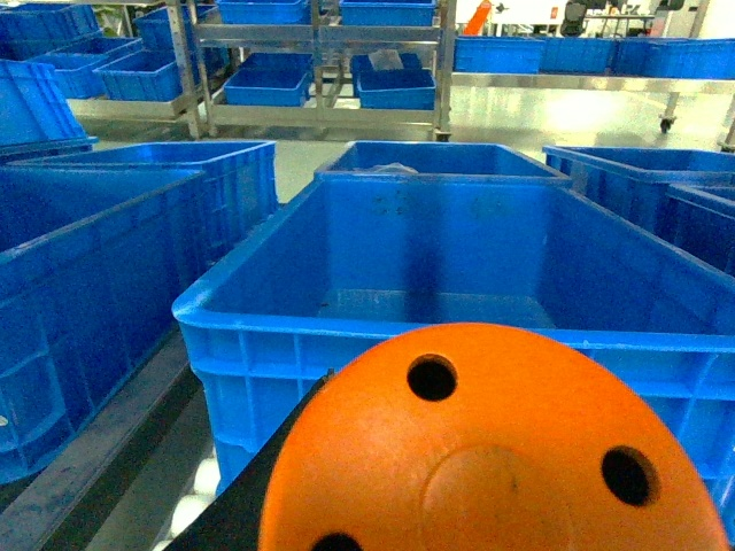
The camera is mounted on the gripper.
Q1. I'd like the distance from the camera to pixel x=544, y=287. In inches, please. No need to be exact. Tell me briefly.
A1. The depth of pixel x=544, y=287 is 24 inches.

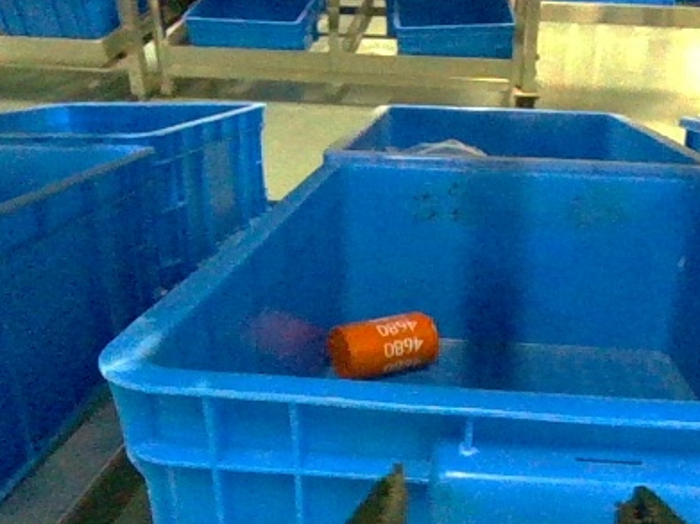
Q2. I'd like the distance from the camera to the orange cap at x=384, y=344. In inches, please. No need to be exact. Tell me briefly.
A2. The depth of the orange cap at x=384, y=344 is 22 inches.

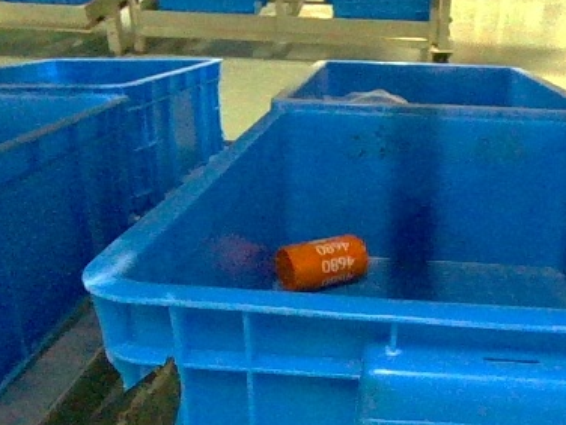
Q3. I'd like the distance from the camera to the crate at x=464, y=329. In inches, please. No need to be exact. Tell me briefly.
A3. The depth of the crate at x=464, y=329 is 8 inches.

